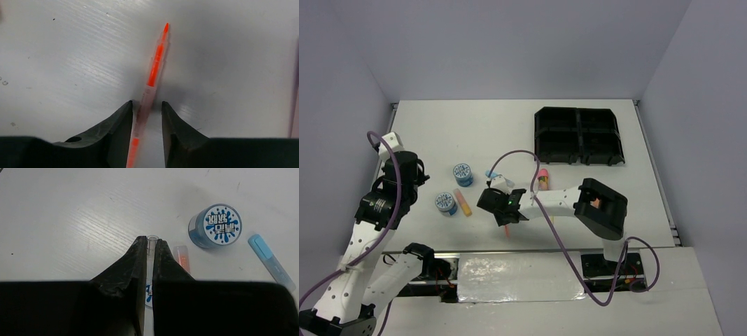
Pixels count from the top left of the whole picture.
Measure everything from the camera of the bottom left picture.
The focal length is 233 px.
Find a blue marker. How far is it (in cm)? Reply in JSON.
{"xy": [270, 262], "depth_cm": 40.3}
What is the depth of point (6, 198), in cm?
35.9
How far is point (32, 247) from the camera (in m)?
0.35
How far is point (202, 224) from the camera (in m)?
0.34
